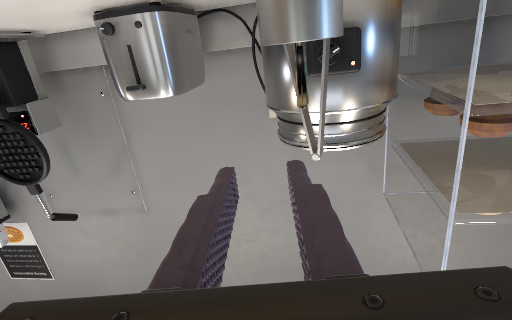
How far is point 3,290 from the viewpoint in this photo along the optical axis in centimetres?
140.4

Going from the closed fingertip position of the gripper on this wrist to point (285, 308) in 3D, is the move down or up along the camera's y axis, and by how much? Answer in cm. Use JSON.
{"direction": "down", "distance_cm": 2.0}

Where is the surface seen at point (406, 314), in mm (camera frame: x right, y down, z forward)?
(31, 32, 62)

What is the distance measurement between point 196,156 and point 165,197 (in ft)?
0.684

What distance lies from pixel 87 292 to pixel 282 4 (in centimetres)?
151.5

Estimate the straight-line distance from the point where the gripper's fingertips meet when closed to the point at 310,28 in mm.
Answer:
114

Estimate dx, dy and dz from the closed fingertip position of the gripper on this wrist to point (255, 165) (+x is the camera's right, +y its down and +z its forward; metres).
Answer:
(-0.006, 0.004, 0.748)

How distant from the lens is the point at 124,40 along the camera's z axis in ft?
1.854

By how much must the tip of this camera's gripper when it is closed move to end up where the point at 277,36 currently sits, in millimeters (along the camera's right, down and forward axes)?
(12, -107, 17)

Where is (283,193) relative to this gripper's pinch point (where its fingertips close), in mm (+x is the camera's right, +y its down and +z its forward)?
(86, 96, 773)

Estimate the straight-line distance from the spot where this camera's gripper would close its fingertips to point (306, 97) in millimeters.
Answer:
75

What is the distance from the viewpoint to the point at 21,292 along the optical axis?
4.561 feet

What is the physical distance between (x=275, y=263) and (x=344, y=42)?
2.848 ft

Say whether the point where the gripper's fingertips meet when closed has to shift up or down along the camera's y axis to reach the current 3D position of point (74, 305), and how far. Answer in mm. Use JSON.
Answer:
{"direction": "down", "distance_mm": 23}

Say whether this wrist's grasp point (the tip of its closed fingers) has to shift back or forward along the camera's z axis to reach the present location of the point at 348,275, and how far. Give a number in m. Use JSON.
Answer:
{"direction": "back", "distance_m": 0.120}

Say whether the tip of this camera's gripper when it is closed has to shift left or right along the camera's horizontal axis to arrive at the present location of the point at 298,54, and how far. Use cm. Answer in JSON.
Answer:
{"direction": "right", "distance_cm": 2.8}

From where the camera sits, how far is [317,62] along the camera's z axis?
447 millimetres

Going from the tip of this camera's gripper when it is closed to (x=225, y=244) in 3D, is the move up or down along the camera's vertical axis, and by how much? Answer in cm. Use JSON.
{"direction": "down", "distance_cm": 2.8}

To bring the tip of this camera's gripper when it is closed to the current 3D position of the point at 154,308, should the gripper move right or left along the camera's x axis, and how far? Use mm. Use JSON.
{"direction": "left", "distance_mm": 29}

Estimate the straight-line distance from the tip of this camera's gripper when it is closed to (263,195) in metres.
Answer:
0.794
